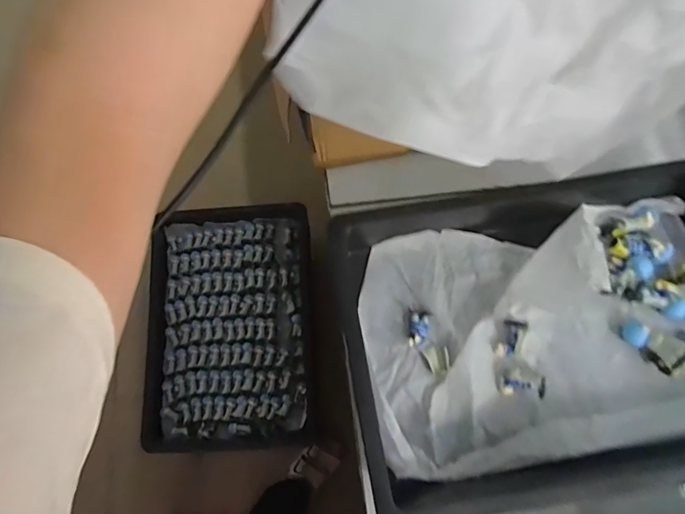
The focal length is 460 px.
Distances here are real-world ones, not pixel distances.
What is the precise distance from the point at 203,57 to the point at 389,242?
15.83 inches

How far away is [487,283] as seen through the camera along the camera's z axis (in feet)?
1.893

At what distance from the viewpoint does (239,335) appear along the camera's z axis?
111.8 centimetres

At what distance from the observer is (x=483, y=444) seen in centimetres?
51.0

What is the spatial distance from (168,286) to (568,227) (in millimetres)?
925

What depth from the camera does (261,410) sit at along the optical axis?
106.5 cm

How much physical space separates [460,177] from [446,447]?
15.01 inches

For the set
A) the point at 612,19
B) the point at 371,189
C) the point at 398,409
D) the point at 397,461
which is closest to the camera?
the point at 612,19

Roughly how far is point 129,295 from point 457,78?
0.255 metres

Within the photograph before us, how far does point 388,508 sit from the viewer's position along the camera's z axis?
0.420 m

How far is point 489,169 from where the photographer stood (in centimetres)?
69.1

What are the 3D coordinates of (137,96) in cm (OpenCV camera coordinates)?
(-8.1, -6.3, 17.4)

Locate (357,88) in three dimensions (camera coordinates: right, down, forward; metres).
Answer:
(0.009, -0.113, 0.309)

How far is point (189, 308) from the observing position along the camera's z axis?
1.127m

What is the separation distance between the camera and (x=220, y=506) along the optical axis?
117.0 cm

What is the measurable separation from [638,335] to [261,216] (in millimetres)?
877

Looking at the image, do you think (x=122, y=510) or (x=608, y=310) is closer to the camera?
(x=608, y=310)

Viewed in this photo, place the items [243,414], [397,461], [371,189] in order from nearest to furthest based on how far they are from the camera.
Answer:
1. [397,461]
2. [371,189]
3. [243,414]

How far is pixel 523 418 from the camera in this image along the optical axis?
1.714 feet

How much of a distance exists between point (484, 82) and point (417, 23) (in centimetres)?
6.6

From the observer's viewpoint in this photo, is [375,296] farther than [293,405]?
No

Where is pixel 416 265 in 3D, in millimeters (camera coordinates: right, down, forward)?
(88, 10, 566)

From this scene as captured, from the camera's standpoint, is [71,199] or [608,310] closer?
[71,199]
